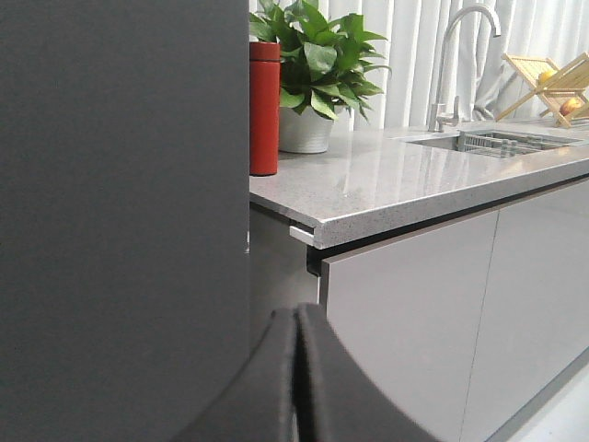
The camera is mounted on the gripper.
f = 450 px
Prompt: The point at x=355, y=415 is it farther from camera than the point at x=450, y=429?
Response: no

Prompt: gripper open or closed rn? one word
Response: Closed

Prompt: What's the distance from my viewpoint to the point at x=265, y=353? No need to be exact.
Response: 3 in

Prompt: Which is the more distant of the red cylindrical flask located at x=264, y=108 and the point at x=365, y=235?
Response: the red cylindrical flask located at x=264, y=108

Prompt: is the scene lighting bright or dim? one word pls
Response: Bright

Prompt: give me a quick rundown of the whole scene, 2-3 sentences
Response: It's a kitchen-style area with a speckled grey countertop over plain pale cabinet panels, and a large dark grey panel blocks the left side. A red cylinder and a leafy green plant in a white pot stand at the near end of the counter. Further along there's a sink with a tall curved faucet and a slanted wooden rack holding what looks like fruit.

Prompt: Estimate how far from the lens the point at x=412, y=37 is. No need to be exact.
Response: 68 in

